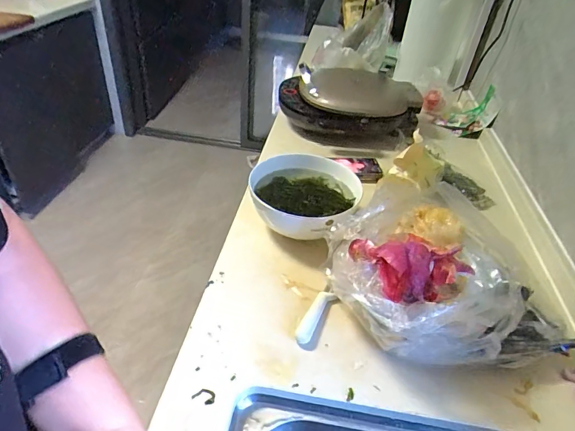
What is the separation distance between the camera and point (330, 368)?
54.4 cm

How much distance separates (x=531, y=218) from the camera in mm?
803

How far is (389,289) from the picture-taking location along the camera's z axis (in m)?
0.506

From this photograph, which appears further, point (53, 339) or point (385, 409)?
point (385, 409)

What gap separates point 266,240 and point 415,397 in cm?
35.5

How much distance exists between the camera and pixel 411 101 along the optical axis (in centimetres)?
110.3

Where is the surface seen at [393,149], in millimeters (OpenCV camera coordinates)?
(283, -177, 1052)

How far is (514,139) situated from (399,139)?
36.1 centimetres

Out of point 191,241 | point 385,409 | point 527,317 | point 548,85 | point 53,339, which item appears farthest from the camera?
point 191,241

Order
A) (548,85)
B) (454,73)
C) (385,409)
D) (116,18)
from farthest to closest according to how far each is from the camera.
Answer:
(116,18)
(454,73)
(548,85)
(385,409)

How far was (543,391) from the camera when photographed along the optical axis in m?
0.545

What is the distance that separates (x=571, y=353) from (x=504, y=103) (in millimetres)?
817

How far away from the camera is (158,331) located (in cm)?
148.6

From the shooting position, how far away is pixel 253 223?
2.454 feet

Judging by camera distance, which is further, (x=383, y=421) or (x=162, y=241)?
(x=162, y=241)

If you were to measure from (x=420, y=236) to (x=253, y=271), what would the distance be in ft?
0.915

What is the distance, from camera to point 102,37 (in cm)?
232.1

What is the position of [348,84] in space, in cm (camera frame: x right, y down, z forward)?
(17.4, -37.7, 113.2)

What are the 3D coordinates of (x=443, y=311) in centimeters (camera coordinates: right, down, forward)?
(17.8, 10.9, 44.8)

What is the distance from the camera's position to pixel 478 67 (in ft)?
4.180

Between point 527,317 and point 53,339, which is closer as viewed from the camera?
point 53,339

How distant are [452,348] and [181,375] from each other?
1.184 ft

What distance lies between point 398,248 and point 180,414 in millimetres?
341
